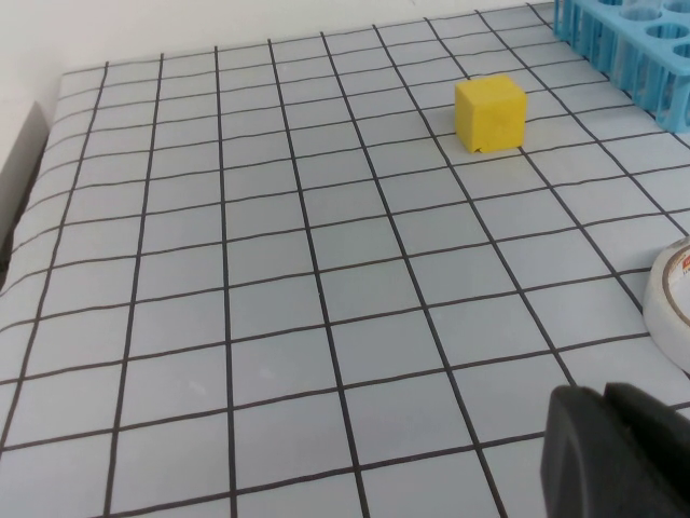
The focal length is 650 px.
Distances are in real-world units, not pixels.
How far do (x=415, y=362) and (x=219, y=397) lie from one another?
94 mm

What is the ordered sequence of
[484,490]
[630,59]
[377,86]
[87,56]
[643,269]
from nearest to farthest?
[484,490]
[643,269]
[630,59]
[377,86]
[87,56]

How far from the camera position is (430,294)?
35.2 centimetres

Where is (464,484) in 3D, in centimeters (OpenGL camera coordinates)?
(4.7, -8.7, -26.4)

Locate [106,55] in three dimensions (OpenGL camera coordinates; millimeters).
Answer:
(-235, 205, -645)

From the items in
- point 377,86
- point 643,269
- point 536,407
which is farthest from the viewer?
point 377,86

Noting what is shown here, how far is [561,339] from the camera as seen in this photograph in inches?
12.57

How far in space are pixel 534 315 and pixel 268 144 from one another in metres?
0.254

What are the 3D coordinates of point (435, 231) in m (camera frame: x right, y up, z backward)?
(0.053, 0.021, -0.395)

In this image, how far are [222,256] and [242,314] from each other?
5.6 cm

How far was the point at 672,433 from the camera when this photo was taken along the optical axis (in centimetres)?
9.3

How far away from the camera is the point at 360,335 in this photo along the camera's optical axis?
1.089ft

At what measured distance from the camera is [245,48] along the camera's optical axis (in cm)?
65.0

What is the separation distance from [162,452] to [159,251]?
0.489 ft

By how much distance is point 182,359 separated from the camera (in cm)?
32.8

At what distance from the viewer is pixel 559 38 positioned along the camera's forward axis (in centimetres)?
60.8

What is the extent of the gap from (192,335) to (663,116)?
1.163ft

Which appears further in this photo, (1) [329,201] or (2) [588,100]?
(2) [588,100]

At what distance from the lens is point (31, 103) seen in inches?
25.58

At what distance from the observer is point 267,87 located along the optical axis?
0.574 meters

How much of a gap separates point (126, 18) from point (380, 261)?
1.349ft

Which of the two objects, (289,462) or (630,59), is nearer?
(289,462)
